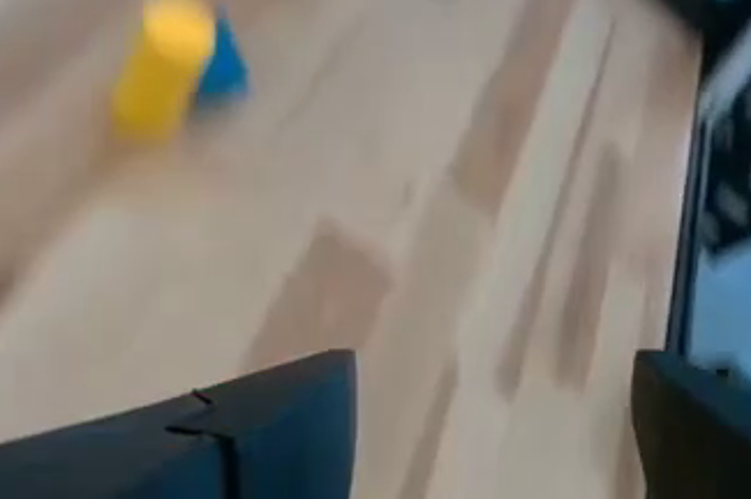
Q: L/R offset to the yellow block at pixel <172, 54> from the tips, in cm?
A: 11.3 centimeters left
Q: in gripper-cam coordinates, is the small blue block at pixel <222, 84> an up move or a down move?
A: up
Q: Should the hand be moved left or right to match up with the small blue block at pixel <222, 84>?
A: left
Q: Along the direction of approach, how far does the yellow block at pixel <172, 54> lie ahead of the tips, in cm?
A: 21.2 centimeters
